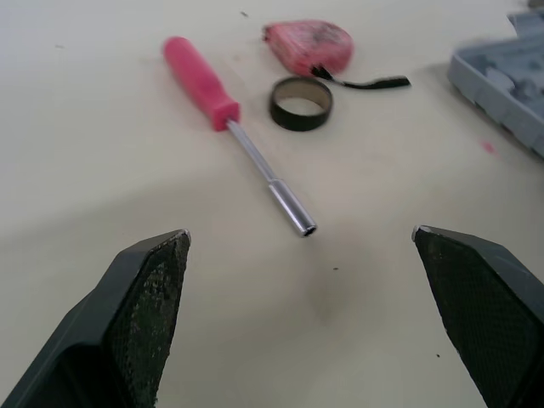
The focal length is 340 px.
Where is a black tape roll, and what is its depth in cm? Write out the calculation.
Position in the image: (295, 87)
Edges: (269, 104), (332, 104)
Span in pixels = 332 - 269 = 63 px
Actual span ≈ 4.0 cm
Depth = focal length * actual span / span in pixels = 340 * 4.0 / 63 = 21.6 cm
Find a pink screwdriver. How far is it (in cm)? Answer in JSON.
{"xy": [197, 76], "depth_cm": 20.9}
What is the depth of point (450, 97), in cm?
24.1
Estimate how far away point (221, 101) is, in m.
0.20
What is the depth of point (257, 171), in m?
0.18
